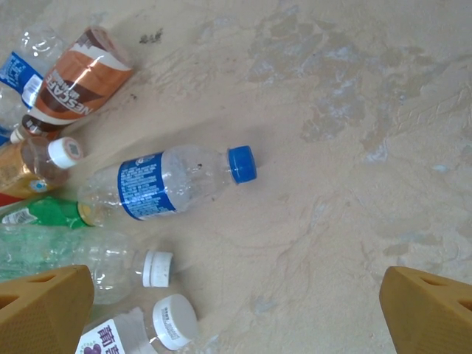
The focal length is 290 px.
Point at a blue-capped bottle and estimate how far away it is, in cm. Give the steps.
Location: (171, 181)
Edge pixels: (157, 153), (174, 213)
Size in pixels = √((174 − 157)² + (213 − 153)²) = 62 px
Actual size ≈ 5.2 cm
Depth = focal length × actual size / size in pixels = 290 × 5.2 / 62 = 24.3 cm
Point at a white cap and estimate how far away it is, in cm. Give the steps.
Location: (174, 317)
Edge pixels: (155, 331), (194, 312)
Size in pixels = √((194 − 155)² + (331 − 312)²) = 43 px
Actual size ≈ 3.7 cm
Depth = focal length × actual size / size in pixels = 290 × 3.7 / 43 = 25.0 cm
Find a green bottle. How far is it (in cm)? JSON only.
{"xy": [49, 210], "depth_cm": 29.0}
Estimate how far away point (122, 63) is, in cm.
29.1
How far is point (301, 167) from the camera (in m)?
0.260
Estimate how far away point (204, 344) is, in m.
0.254
